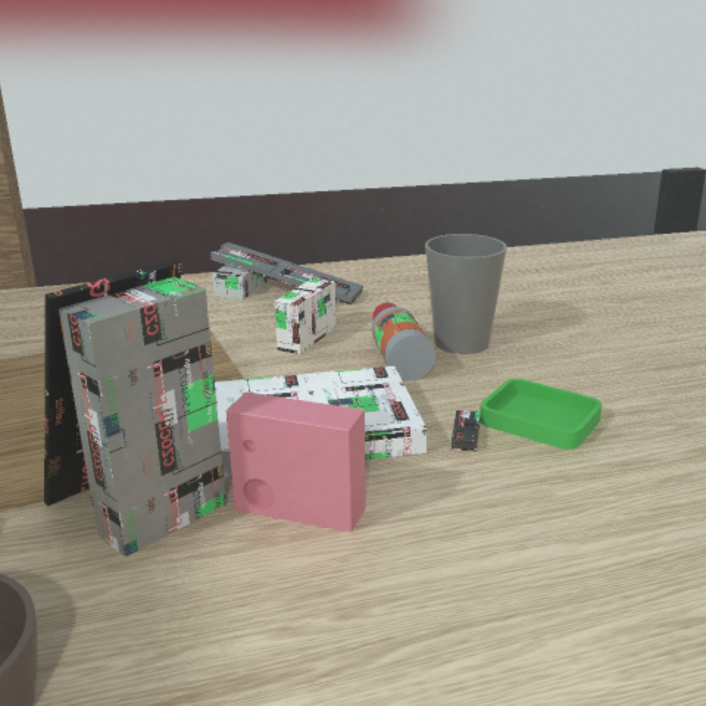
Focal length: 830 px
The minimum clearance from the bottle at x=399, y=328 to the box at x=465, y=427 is 0.084 metres.
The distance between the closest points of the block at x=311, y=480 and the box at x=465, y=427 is 0.105 metres.
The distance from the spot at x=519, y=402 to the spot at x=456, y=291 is 0.134 metres.
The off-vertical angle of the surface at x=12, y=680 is 6°.
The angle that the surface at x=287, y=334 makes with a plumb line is 0°.
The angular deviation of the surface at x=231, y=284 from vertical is 1°.
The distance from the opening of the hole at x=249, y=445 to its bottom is 0.004 metres.
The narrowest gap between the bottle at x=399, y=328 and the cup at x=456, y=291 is 0.019 metres.
